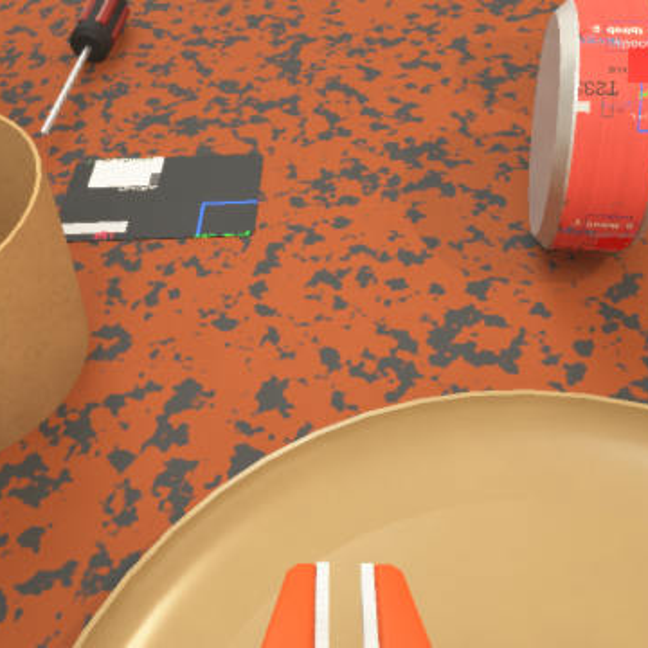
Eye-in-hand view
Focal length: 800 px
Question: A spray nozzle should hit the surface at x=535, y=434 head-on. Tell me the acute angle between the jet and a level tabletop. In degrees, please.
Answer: 61

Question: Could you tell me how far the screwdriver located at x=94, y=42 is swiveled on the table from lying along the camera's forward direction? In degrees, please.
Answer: 9

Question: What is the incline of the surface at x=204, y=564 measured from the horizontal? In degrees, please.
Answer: 27

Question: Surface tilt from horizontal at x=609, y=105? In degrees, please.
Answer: 44

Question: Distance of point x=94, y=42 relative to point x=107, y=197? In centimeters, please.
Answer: 11.1

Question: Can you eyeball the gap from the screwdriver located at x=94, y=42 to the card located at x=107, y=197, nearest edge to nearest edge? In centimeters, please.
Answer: 1.9

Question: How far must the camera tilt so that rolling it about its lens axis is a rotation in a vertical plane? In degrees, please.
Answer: 49

